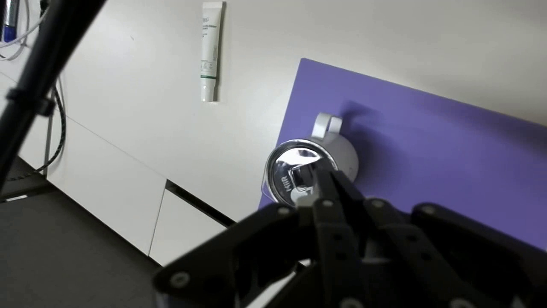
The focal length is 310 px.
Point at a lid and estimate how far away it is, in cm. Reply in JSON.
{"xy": [299, 156], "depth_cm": 34.1}
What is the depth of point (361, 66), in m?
0.39
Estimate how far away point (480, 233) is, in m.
0.11
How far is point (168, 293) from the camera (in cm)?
8.0
